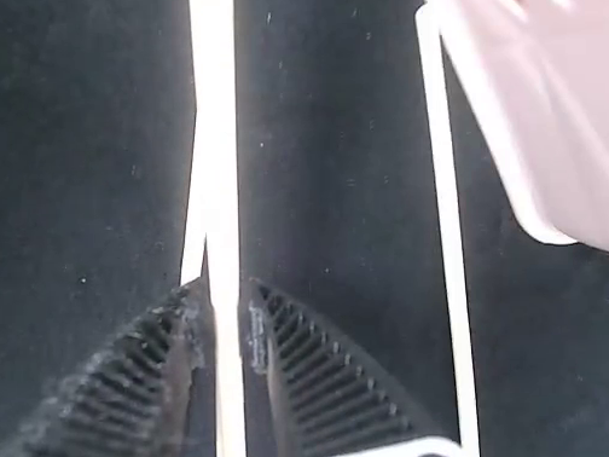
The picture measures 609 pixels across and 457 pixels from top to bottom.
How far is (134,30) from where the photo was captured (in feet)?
0.488

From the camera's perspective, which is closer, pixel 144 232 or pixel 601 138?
pixel 601 138

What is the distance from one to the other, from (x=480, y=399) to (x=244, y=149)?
0.119 m

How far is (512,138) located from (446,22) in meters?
0.040

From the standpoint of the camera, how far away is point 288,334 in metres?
0.113

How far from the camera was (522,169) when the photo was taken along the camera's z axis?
6.82 inches

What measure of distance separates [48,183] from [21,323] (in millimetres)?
44

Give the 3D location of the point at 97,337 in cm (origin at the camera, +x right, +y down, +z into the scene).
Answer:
(-6.4, 3.4, 16.7)

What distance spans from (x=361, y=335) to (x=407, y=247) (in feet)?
0.108

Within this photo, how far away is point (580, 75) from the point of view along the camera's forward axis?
0.127m

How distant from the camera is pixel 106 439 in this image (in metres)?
0.083

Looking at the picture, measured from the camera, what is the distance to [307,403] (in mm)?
94

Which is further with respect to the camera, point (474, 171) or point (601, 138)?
point (474, 171)

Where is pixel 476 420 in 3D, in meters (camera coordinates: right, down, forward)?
(0.060, 0.067, 0.197)

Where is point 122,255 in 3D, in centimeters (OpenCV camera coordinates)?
(-5.5, 0.8, 16.2)

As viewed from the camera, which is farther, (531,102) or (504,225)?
(504,225)

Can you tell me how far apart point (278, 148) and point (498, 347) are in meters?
0.102

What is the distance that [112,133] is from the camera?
15.4 cm

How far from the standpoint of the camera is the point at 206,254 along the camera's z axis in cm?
16.9

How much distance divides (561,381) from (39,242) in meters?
0.179

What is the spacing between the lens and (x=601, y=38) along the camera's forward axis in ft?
0.378
